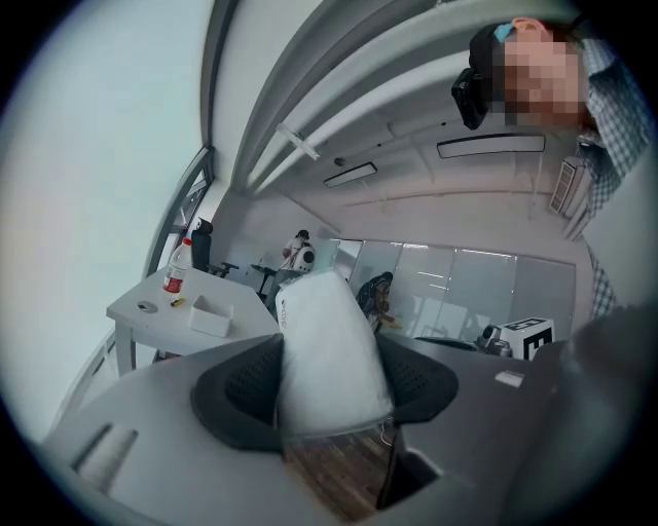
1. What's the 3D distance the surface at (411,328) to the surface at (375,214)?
about 9.2 feet
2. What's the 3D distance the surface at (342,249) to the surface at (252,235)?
about 8.0 feet
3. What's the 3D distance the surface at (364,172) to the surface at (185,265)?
about 8.1 feet
